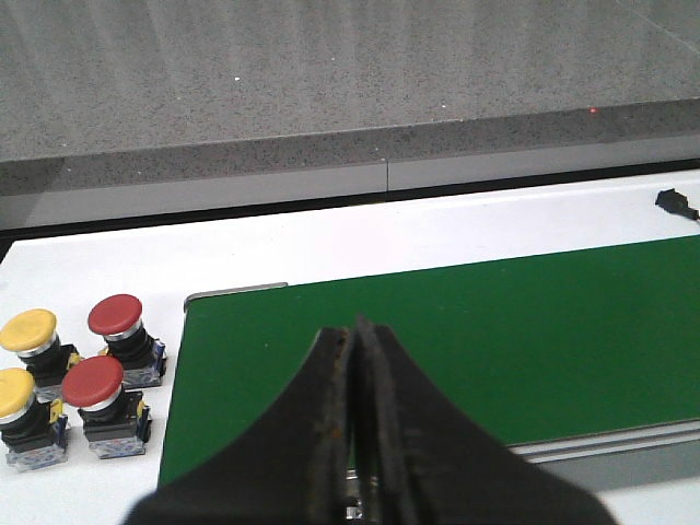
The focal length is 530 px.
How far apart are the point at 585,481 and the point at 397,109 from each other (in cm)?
37.6

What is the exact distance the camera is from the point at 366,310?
0.388 meters

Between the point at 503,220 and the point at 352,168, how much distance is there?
0.552 ft

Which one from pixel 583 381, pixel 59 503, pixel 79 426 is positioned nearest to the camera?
pixel 583 381

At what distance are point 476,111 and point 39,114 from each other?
476 millimetres

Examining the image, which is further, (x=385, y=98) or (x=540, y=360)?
(x=385, y=98)

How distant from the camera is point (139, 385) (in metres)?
0.426

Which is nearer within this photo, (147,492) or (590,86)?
(147,492)

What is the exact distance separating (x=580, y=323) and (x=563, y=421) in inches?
3.11

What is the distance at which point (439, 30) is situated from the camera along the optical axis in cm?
73.0

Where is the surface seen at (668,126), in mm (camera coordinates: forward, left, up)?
(564, -331, 117)

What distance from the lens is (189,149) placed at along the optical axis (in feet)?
1.755

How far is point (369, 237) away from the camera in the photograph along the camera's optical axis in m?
0.557

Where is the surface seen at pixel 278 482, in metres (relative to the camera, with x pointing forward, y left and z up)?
(0.059, 0.008, -0.027)

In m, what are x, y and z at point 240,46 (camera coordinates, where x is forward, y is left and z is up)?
(0.724, 0.149, 0.258)

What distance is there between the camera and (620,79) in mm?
581

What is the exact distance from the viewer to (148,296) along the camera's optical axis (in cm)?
50.8

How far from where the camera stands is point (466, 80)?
0.604 m

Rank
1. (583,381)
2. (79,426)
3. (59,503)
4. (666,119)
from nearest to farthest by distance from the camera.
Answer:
(583,381) → (59,503) → (79,426) → (666,119)

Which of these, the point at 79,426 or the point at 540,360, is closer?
the point at 540,360

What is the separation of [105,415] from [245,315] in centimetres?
11.0

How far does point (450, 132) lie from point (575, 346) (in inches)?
10.54

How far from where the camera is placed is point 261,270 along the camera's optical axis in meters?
0.527
